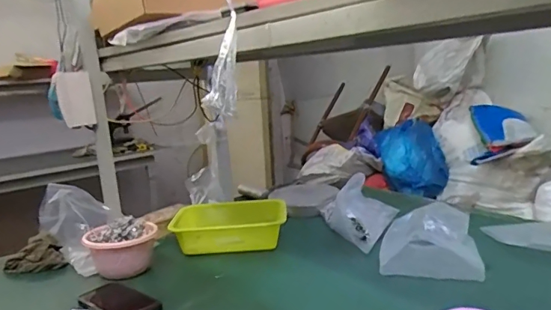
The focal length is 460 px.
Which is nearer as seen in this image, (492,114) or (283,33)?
(283,33)

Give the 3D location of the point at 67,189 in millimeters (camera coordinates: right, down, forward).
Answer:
(-478, 80, 1049)

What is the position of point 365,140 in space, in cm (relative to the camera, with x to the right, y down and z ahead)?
(40.0, -6.5, 202.7)

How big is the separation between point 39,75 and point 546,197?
2.102m

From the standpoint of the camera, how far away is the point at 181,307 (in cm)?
80.9

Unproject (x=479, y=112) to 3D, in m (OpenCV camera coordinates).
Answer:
(0.839, -0.174, 1.880)

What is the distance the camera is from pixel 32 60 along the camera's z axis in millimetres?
2257

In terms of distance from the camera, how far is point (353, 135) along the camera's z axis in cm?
218.9

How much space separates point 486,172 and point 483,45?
1.780 feet

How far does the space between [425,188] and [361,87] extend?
895 millimetres

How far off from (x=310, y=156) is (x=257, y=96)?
2.213 feet

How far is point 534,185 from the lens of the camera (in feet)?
5.506

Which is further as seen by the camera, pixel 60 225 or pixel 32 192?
pixel 32 192

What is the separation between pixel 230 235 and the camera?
3.388 feet

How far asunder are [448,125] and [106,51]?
1.501 meters

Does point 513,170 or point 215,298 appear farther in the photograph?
point 513,170

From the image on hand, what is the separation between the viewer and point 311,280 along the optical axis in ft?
2.903

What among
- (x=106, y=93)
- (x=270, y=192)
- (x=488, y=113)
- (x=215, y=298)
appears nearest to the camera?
(x=215, y=298)

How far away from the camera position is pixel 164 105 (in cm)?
266.9

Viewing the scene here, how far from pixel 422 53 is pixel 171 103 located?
1426 millimetres

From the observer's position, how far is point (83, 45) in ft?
3.589

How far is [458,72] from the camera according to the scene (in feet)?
6.180

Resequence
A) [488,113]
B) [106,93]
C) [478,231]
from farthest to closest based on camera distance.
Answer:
[488,113] > [106,93] > [478,231]
